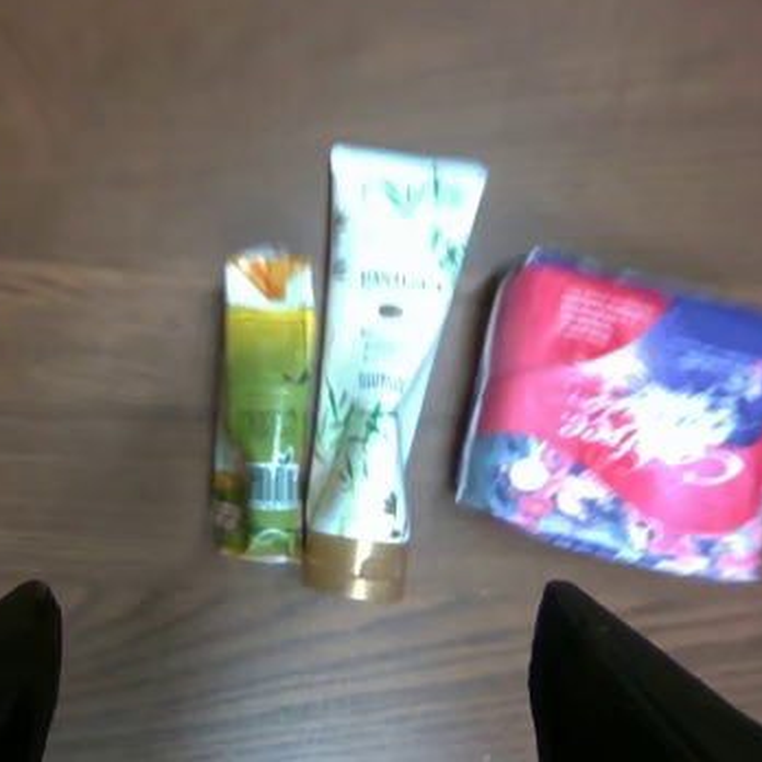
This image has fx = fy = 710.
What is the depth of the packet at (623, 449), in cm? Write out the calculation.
True span ≈ 12.0 cm
Endpoints: (597, 554), (664, 286)
Apparent span = √((664 − 597)² + (554 − 286)²) = 276 px
Depth = focal length × true span ÷ apparent span = 710 × 12.0 ÷ 276 = 30.9 cm
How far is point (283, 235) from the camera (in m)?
0.362
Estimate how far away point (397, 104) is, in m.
0.367
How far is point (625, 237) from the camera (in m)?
0.367
